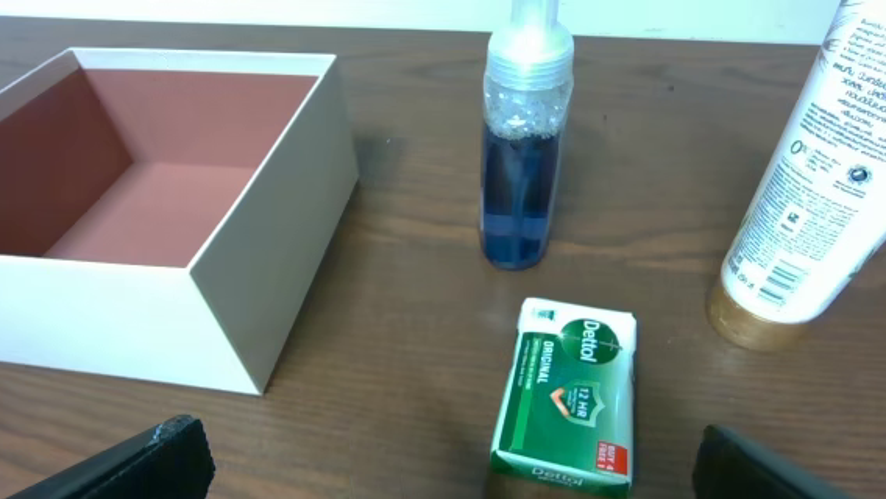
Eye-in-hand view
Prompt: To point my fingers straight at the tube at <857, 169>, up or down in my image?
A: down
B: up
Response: B: up

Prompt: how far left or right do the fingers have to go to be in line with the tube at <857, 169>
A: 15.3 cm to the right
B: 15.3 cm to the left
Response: A: 15.3 cm to the right

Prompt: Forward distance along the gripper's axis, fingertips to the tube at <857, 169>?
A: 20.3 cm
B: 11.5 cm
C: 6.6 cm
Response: B: 11.5 cm

